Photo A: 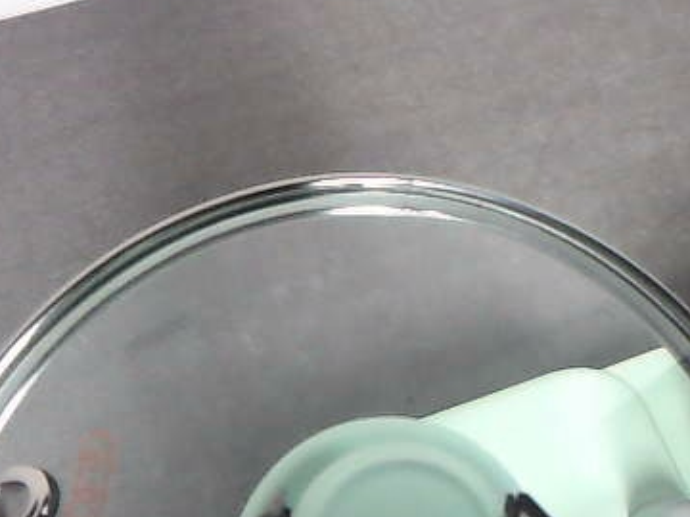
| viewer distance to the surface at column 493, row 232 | 17.8 centimeters |
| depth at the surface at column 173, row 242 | 17.2 centimeters |
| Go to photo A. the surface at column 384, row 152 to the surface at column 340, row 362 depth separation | 6.5 centimeters |
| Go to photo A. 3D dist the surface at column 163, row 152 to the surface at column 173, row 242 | 31.6 centimeters |
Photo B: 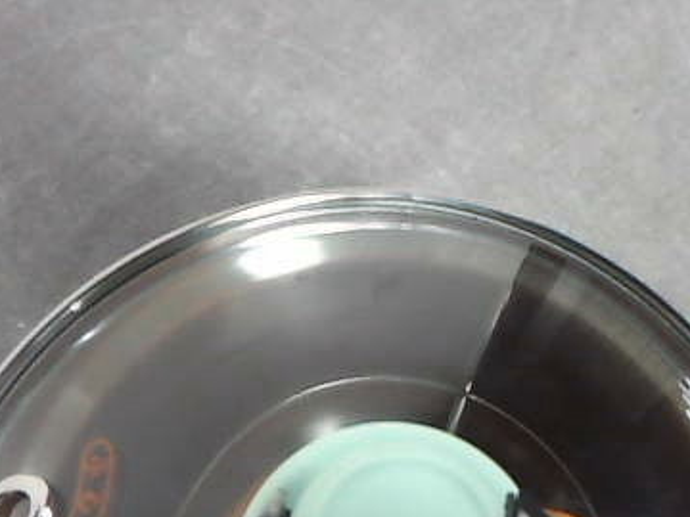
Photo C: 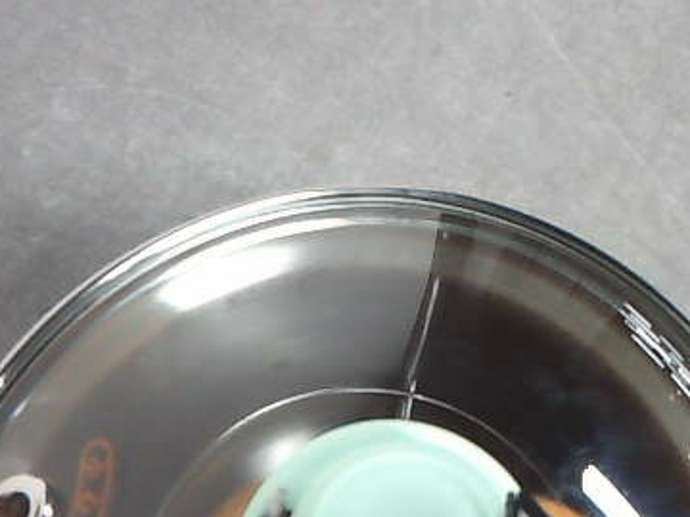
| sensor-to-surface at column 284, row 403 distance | 18.2 centimeters |
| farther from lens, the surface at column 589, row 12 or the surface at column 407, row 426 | the surface at column 589, row 12 |
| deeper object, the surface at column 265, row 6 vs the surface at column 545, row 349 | the surface at column 265, row 6 |
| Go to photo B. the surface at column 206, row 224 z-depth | 17.6 centimeters |
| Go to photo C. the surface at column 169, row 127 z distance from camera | 37.1 centimeters |
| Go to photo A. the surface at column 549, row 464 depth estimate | 31.6 centimeters |
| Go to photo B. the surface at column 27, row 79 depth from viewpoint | 37.3 centimeters |
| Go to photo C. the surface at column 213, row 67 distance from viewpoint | 38.5 centimeters |
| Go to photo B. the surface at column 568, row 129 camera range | 36.0 centimeters |
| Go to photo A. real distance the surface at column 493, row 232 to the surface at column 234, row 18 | 37.8 centimeters |
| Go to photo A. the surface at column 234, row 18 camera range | 51.9 centimeters |
